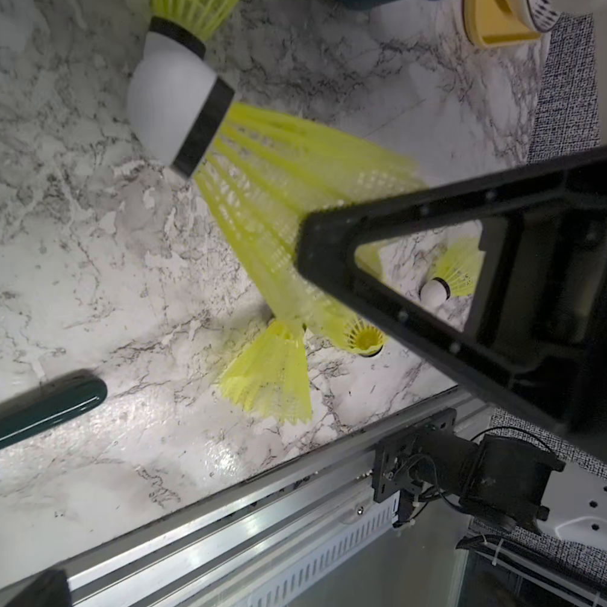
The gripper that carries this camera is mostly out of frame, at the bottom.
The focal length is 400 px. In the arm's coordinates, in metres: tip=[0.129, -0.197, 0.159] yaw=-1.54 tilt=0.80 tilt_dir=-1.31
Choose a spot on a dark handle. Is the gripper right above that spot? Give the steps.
Dark handle: pixel (84, 394)
Spot straight below the gripper: (49, 410)
Error right in the picture ≈ 0.016 m
Error up in the picture ≈ 0.003 m
Picture right, in the arm's axes = (cos(yaw), sin(yaw)) = (cos(-1.54), sin(-1.54)) = (0.031, -1.000)
Picture up, in the arm's axes = (-sin(yaw), cos(yaw)) = (1.000, 0.031)
Move = error right · picture right + error up · picture up = 0.016 · (0.031, -1.000) + 0.003 · (1.000, 0.031) = (0.003, -0.016) m
Goal = tip + move = (0.129, -0.197) + (0.003, -0.016) = (0.132, -0.213) m
Length of the move = √(0.003² + (-0.016)²) = 0.016 m
Lined up (within 0.02 m)? 0.016 < 0.02, so yes
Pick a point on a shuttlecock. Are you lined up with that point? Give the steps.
Shuttlecock: pixel (264, 382)
Spot straight below the gripper: (49, 410)
Error right in the picture ≈ 0.104 m
Error up in the picture ≈ -0.004 m
Picture right, in the arm's axes = (cos(yaw), sin(yaw)) = (cos(-1.54), sin(-1.54)) = (0.031, -1.000)
Picture up, in the arm's axes = (-sin(yaw), cos(yaw)) = (1.000, 0.031)
Move = error right · picture right + error up · picture up = 0.104 · (0.031, -1.000) + (-0.004) · (1.000, 0.031) = (-0.001, -0.104) m
Goal = tip + move = (0.129, -0.197) + (-0.001, -0.104) = (0.128, -0.301) m
Length of the move = √((-0.001)² + (-0.104)²) = 0.104 m
Lined up (within 0.02 m)? 0.104 ≥ 0.02, so no
